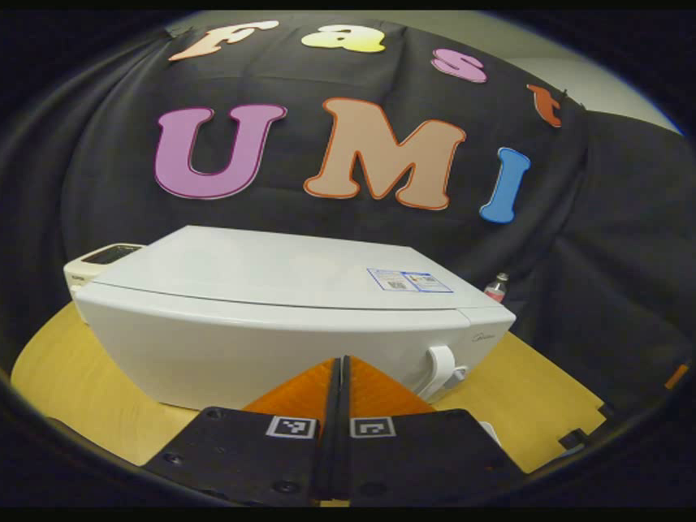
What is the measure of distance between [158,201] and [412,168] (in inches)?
23.21

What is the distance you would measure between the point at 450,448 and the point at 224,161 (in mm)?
598

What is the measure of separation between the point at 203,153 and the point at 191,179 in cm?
7.1

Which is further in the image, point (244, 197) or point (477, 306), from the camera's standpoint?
point (244, 197)

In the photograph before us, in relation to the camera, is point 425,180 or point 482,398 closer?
point 482,398

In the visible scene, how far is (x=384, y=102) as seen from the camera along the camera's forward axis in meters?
0.483

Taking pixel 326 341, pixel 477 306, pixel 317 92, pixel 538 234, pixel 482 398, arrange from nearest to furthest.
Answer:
pixel 326 341 → pixel 477 306 → pixel 482 398 → pixel 317 92 → pixel 538 234

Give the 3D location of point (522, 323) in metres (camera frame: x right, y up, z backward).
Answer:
(0.623, -0.250, -0.748)

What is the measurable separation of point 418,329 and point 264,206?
1.479 feet

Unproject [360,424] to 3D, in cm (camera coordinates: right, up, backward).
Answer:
(0.4, -6.0, -6.9)

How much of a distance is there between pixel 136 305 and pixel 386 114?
1.933 feet

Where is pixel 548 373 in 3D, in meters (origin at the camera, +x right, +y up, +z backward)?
(0.492, -0.307, -0.433)

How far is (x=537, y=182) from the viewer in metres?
0.558

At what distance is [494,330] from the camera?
0.670 ft

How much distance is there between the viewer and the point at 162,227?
0.491 m

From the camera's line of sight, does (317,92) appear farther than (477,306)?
Yes

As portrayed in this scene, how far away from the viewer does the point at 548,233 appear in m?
0.576

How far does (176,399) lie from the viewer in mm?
177

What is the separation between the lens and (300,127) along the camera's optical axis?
47.4 cm

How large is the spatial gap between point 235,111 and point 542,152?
799 mm

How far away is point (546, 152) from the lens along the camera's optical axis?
51.4cm

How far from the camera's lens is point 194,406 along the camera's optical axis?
0.603ft

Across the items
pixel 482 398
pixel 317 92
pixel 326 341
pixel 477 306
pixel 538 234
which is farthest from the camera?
pixel 538 234
